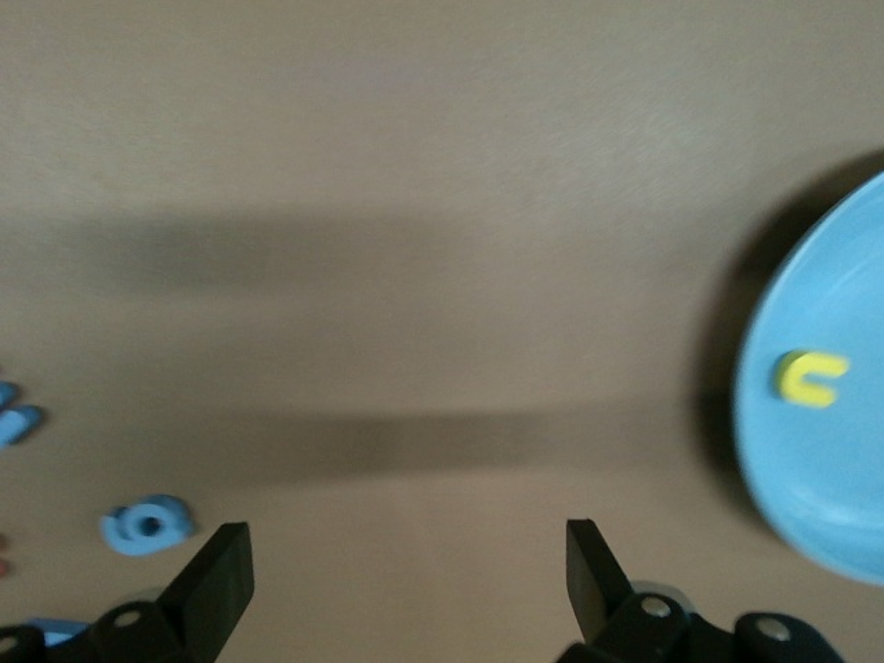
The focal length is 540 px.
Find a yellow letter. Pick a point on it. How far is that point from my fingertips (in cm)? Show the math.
Where the fingertips would meet: at (409, 528), depth ≈ 16.4 cm
Yellow letter: at (792, 379), depth ≈ 23.2 cm
Ahead = object depth - fingertip depth = 23.2 - 16.4 = 6.8 cm
Right of the fingertips ≈ 16.3 cm
Down from the fingertips ≈ -4.0 cm
Distance = √(ahead² + right² + down²) = √(6.8² + 16.3² + (-4.0)²) = 18.1 cm
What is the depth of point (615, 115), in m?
0.21
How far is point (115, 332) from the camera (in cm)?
22.5
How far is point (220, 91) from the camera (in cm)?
20.5
